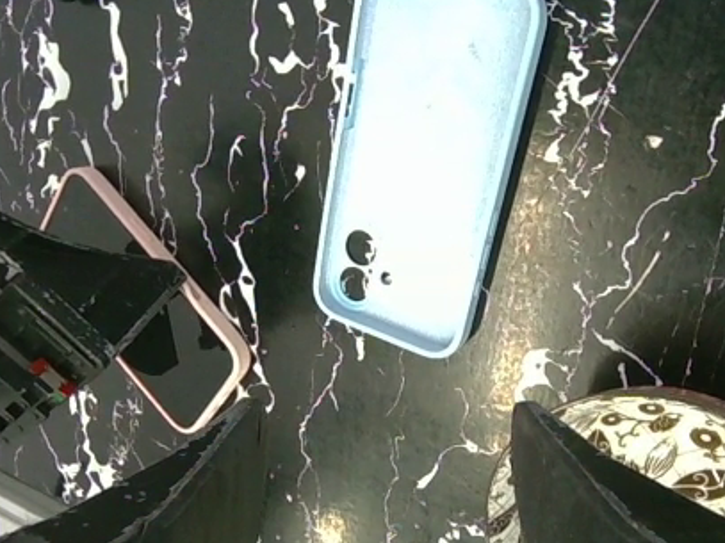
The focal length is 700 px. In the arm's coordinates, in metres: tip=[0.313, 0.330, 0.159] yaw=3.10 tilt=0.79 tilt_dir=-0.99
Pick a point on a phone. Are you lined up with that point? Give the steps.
Phone: pixel (189, 358)
Going straight down, the gripper lands at: (584, 292)
Error right in the image: about -0.206 m
Error up in the image: about -0.054 m
Image right, in the arm's axes = (cos(yaw), sin(yaw)) = (cos(3.10), sin(3.10)) = (-0.999, 0.042)
Image up, in the arm's axes = (-sin(yaw), cos(yaw)) = (-0.042, -0.999)
Move = error right * image right + error up * image up = -0.206 * (-0.999, 0.042) + (-0.054) * (-0.042, -0.999) = (0.208, 0.045) m
Goal = tip + move = (0.313, 0.330) + (0.208, 0.045) = (0.521, 0.375) m
Length of the move = sqrt(0.208^2 + 0.045^2) = 0.213 m
Lined up (within 0.02 m)? 0.213 >= 0.02, so no
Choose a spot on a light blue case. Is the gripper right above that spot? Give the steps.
Light blue case: pixel (448, 38)
Going straight down, the gripper lands at: (584, 292)
Error right in the image: about -0.056 m
Error up in the image: about 0.097 m
Image right, in the arm's axes = (cos(yaw), sin(yaw)) = (cos(3.10), sin(3.10)) = (-0.999, 0.042)
Image up, in the arm's axes = (-sin(yaw), cos(yaw)) = (-0.042, -0.999)
Move = error right * image right + error up * image up = -0.056 * (-0.999, 0.042) + 0.097 * (-0.042, -0.999) = (0.052, -0.099) m
Goal = tip + move = (0.313, 0.330) + (0.052, -0.099) = (0.365, 0.231) m
Length of the move = sqrt(0.052^2 + (-0.099)^2) = 0.112 m
Lined up (within 0.02 m)? 0.112 >= 0.02, so no
